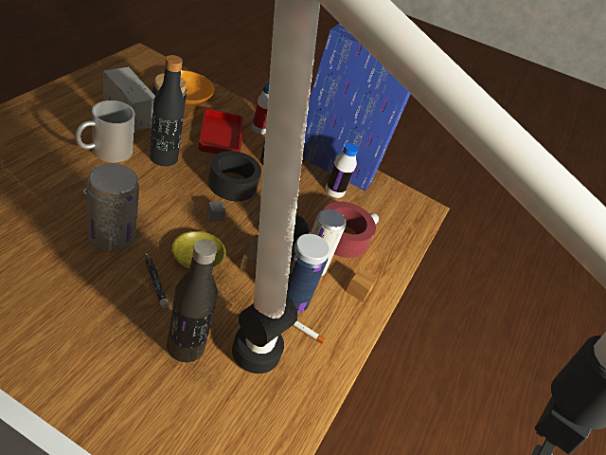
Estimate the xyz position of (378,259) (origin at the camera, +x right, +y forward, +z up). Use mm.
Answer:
(152, 1153, -64)

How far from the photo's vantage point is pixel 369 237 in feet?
3.675

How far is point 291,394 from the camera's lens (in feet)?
2.912

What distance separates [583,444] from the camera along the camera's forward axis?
1.721 metres

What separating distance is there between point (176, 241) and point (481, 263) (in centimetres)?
148.7

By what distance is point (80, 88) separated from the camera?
1.305 meters

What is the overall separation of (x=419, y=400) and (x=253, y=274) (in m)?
0.886

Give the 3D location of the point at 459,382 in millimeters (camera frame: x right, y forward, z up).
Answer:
(485, 1767, -479)

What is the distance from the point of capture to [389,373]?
1.724 m

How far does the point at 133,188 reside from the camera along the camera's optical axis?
0.925 m

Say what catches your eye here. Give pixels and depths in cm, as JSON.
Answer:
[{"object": "mug", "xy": [108, 135], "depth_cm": 111.0}, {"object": "box", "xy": [130, 94], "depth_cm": 121.1}, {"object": "bottle", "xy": [193, 305], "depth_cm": 78.6}]

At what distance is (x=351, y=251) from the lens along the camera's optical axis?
1122mm

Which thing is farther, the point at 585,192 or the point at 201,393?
the point at 201,393

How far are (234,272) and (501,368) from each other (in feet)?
3.875

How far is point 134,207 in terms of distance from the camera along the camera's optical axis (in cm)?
95.6

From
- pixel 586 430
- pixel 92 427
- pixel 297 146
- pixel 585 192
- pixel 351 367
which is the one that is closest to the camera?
pixel 585 192

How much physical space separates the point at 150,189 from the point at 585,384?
861 mm

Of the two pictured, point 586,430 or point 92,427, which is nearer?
point 586,430
